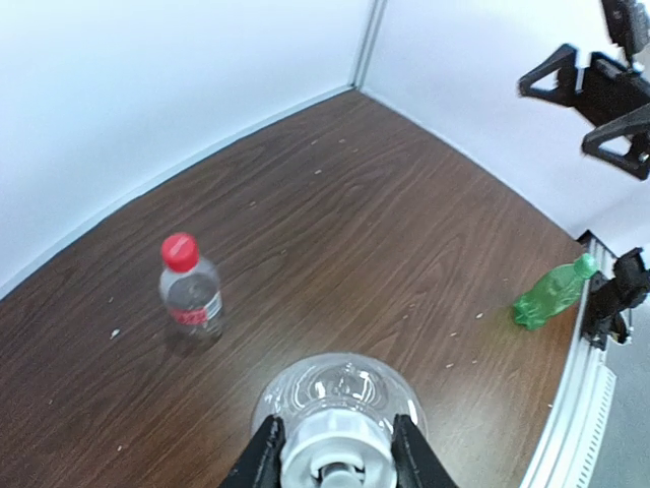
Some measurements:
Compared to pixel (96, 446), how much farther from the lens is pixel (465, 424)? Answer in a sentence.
The range offset of pixel (465, 424) beyond pixel (96, 446) is 10.2 cm.
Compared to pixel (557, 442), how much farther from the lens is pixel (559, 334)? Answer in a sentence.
The range offset of pixel (559, 334) beyond pixel (557, 442) is 11.3 cm.
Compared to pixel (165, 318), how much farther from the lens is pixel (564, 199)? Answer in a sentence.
The range offset of pixel (564, 199) beyond pixel (165, 318) is 28.2 cm.
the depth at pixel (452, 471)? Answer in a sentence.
Relative to the camera, pixel (452, 471) sits at a depth of 34.1 cm.
